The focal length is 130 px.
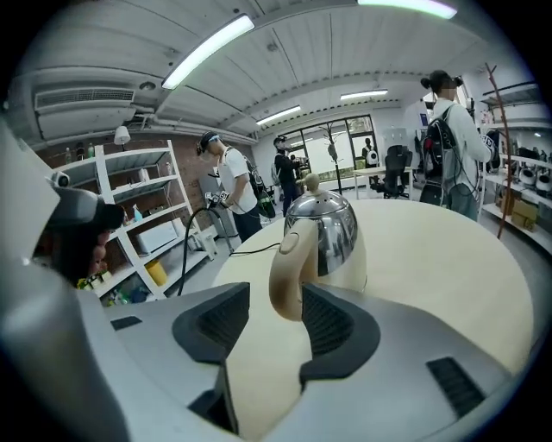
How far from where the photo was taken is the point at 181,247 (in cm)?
220.2

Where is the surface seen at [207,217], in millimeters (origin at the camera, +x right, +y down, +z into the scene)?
(-1558, -85, 2945)

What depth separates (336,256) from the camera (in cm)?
15.9

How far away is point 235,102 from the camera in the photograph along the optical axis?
7.668 ft

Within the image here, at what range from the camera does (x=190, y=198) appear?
2.53 metres

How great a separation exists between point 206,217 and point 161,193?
3.812 ft

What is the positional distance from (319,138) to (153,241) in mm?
5634

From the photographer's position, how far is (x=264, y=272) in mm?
373

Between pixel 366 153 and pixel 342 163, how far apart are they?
39.52 inches

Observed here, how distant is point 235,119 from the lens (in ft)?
9.73

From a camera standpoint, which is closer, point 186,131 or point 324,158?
point 186,131

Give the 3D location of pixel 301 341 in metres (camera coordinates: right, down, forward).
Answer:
(0.048, 0.202, 0.170)

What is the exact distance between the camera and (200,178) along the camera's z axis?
8.683ft

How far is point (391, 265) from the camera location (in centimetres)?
24.7

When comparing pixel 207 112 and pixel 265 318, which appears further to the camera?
pixel 207 112

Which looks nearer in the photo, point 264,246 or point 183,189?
point 264,246

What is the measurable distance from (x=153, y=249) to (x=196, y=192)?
1.74 meters

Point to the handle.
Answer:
(289, 268)
